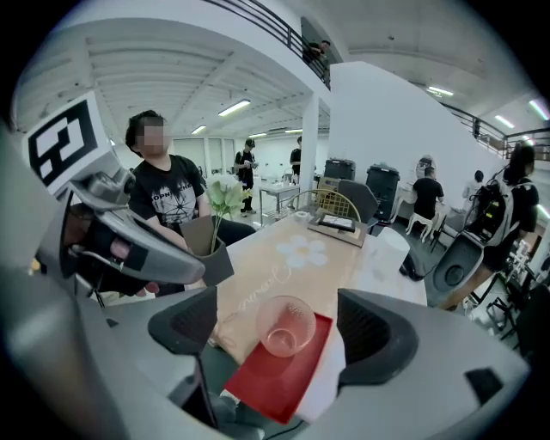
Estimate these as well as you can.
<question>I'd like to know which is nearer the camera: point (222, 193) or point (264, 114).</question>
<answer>point (222, 193)</answer>
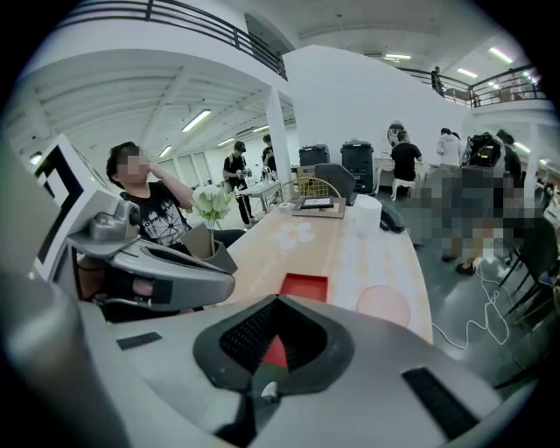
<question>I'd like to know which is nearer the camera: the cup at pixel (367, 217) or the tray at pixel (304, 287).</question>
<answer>the tray</answer>
